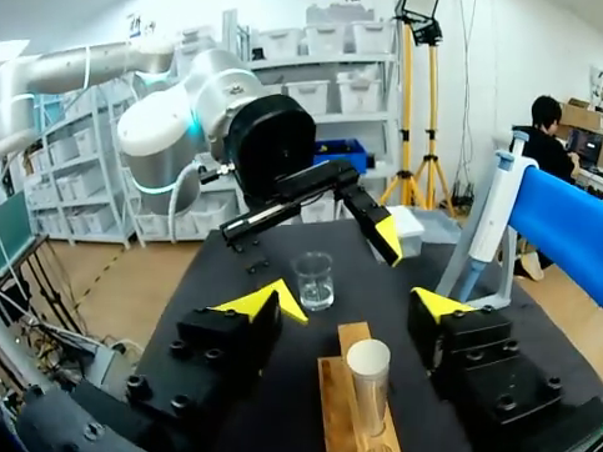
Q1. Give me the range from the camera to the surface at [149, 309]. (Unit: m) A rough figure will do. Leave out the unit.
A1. 1.5

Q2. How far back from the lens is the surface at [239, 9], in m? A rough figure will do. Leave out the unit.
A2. 1.7

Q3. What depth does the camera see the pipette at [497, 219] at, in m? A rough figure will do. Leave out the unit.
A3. 0.2

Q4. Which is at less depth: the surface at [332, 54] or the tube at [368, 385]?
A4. tube at [368, 385]

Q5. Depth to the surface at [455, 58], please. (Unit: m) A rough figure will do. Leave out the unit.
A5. 1.8

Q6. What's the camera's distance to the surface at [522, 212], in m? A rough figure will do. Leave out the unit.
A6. 0.2

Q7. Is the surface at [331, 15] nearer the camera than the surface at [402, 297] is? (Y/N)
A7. N

